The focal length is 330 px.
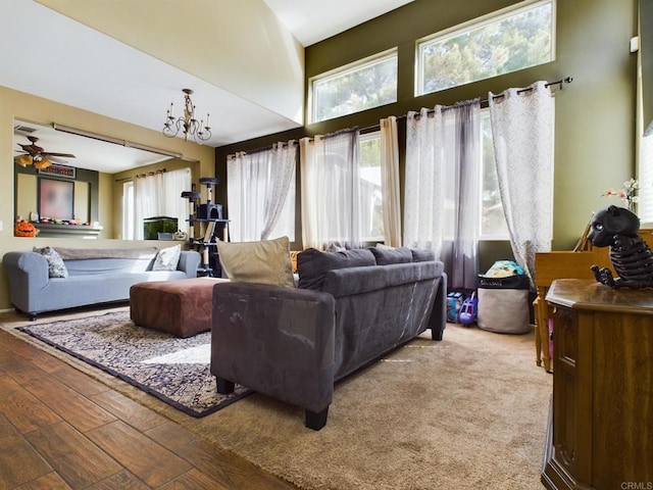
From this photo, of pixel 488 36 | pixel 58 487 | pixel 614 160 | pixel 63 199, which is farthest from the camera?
pixel 63 199

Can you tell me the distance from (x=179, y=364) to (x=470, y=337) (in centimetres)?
253

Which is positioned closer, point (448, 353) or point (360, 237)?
point (448, 353)

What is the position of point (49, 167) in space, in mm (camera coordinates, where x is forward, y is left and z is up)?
(5867, 4878, 1356)

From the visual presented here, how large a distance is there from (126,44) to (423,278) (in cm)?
349

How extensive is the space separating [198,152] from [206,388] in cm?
530

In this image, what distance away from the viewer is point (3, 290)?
396 centimetres

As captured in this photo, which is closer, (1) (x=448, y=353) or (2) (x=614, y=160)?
(1) (x=448, y=353)

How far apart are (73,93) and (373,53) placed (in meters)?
3.95

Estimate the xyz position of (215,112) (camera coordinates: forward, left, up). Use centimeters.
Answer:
(488, 162, 194)

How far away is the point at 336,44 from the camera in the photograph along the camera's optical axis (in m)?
5.15

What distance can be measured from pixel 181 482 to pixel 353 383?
1.11m

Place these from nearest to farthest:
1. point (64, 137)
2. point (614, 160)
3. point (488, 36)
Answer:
point (614, 160)
point (488, 36)
point (64, 137)

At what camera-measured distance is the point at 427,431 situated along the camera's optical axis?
151cm

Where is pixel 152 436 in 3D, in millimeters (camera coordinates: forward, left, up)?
(1450, 757, -833)

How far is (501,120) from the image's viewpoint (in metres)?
3.63

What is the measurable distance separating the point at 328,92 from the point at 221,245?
419 cm

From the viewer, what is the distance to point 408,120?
4.22 m

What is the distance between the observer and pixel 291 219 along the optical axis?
5.60 meters

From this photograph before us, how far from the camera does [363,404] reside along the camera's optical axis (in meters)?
1.76

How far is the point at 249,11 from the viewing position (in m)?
4.43

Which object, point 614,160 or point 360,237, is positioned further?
point 360,237

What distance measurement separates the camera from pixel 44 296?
3.63 meters
